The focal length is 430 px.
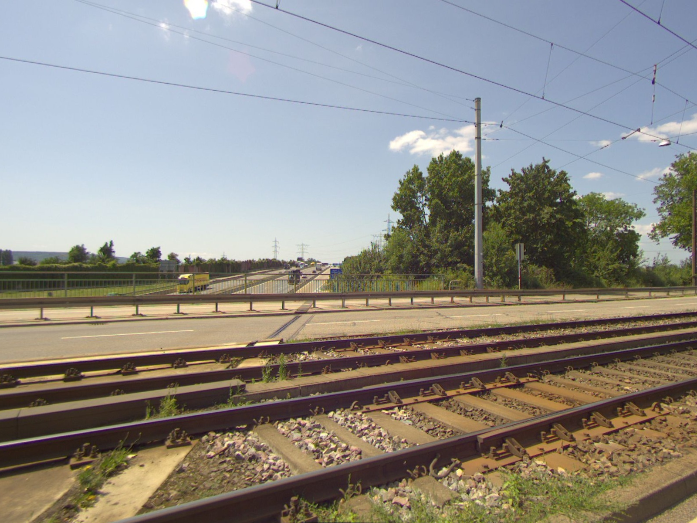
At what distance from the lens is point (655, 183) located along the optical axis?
60.1 metres

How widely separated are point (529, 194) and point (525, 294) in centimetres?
979

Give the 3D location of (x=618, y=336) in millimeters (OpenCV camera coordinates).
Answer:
(5836, 1550, 9378)

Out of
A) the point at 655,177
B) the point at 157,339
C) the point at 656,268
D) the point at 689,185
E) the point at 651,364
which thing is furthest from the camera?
the point at 655,177

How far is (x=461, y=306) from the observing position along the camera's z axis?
21116 millimetres

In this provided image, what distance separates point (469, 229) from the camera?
31.8m

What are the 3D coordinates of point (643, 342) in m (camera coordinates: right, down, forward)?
(6.22, 1.63, 9.15)

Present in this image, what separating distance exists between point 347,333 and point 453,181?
2377cm

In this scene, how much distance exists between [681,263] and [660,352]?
5858 centimetres

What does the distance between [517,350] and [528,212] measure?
30.2 metres

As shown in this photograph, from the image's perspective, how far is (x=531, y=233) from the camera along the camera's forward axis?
124 ft

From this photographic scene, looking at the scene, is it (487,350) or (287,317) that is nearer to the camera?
(487,350)

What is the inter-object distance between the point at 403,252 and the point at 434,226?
111 inches

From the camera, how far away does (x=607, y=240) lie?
41.3 m

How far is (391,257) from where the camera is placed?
30.3 metres

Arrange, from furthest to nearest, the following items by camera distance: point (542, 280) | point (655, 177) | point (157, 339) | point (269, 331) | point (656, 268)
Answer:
point (655, 177), point (656, 268), point (542, 280), point (269, 331), point (157, 339)

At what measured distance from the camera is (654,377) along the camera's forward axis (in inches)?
252

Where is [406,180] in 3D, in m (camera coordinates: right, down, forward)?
(4.62, -6.25, 34.54)

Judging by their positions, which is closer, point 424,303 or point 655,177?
point 424,303

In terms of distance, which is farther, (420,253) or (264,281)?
(420,253)

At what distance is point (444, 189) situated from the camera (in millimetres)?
34859

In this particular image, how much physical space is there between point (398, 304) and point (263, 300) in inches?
276

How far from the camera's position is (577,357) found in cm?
762
